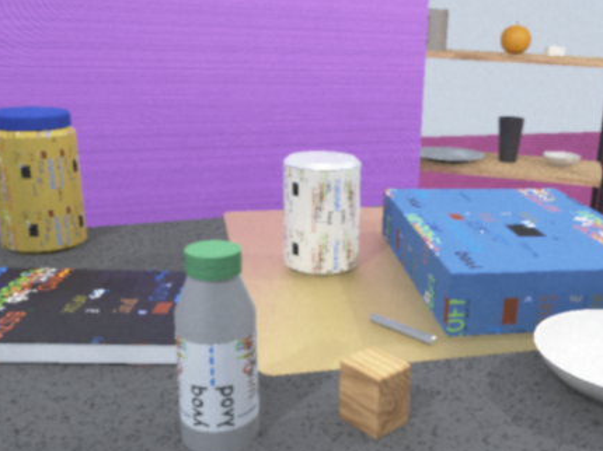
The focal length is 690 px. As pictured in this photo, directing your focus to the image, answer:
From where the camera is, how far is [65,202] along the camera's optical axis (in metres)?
0.725

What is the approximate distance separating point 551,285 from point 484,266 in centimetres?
5.7

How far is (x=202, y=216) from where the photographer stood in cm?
120.0

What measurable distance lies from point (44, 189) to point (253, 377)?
0.402 metres

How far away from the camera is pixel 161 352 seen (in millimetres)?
497

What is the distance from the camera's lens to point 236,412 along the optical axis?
0.390 metres

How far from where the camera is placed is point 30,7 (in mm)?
1044

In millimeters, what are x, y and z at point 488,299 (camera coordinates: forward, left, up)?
(529, -148, -58)

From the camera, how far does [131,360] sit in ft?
1.641

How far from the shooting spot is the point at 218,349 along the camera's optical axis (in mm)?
376

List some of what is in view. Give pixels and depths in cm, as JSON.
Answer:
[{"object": "book", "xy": [39, 320], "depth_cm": 53.4}, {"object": "can", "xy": [321, 212], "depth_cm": 64.7}, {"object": "jar", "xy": [35, 179], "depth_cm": 70.4}]

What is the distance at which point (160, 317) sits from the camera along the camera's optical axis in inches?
21.15

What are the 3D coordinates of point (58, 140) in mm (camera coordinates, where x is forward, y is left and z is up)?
(708, 232, 81)
